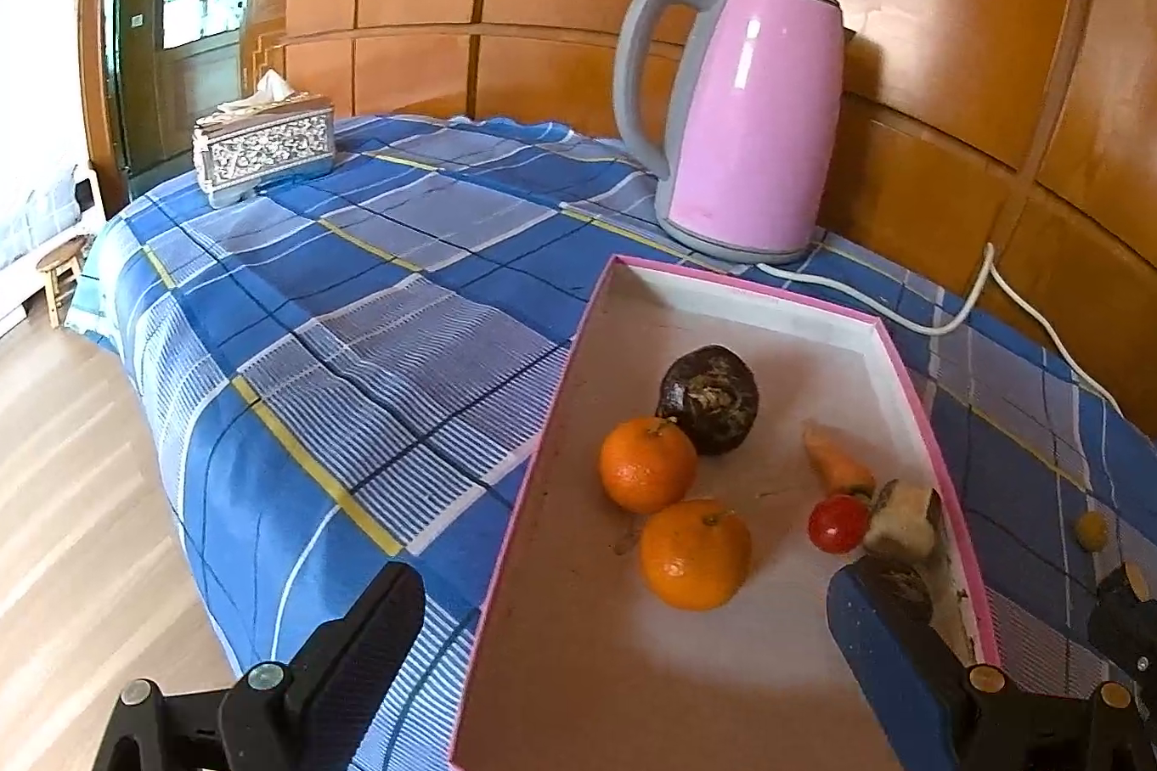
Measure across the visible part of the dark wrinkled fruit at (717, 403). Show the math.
Physical size ≈ 4.6 cm
Opposite edges: (672, 363), (748, 430)
Apparent size = √((748 − 672)² + (430 − 363)²) = 101 px
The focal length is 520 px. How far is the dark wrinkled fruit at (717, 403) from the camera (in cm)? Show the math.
Distance from the camera = focal length × physical size / apparent size = 520 × 4.6 / 101 = 23.7 cm
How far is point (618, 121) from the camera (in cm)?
36.4
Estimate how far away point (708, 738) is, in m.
0.150
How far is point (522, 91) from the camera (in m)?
0.653
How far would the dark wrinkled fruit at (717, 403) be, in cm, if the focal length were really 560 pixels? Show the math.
Distance from the camera = focal length × physical size / apparent size = 560 × 4.6 / 101 = 25.5 cm
